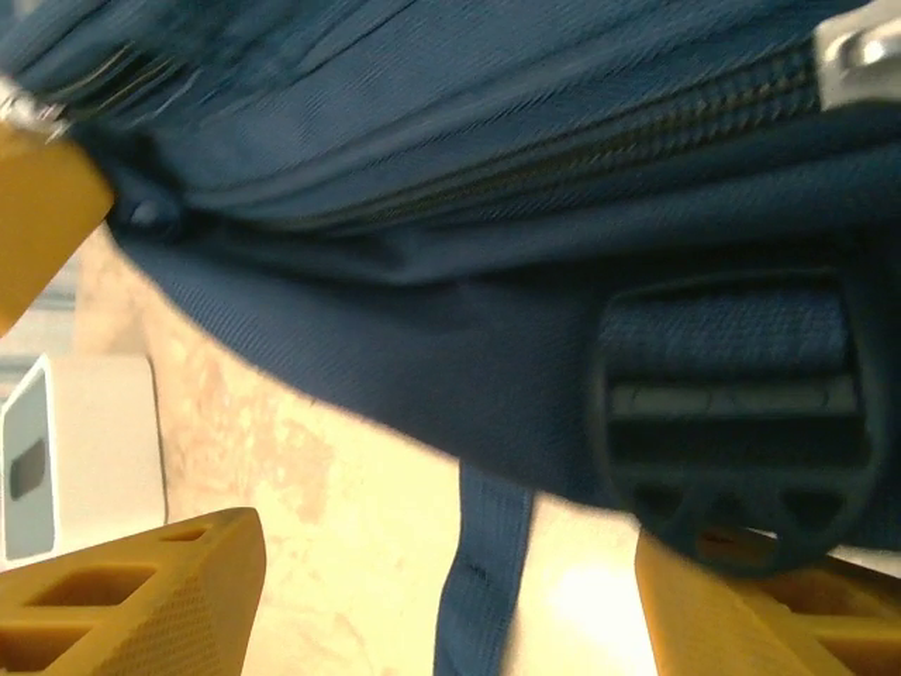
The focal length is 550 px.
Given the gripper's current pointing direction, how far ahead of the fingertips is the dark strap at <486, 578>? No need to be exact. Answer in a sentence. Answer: The dark strap at <486, 578> lies ahead of the gripper tips, along the gripper axis, by 5 centimeters.
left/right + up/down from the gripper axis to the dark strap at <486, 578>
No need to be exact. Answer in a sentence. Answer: The in-plane displacement from the gripper axis to the dark strap at <486, 578> amounts to 1 centimeter right and 6 centimeters down.
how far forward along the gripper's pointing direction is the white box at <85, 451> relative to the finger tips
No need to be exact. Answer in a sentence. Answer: The fingertips would come level with the white box at <85, 451> after a forward move of 20 centimeters.
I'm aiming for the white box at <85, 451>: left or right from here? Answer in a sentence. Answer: The white box at <85, 451> is positioned to the gripper's left.
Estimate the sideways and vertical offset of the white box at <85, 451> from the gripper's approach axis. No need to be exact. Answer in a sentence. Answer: In the gripper's frame, pointing the fingers straight at the white box at <85, 451> calls for a shift of 22 centimeters left and 13 centimeters down.
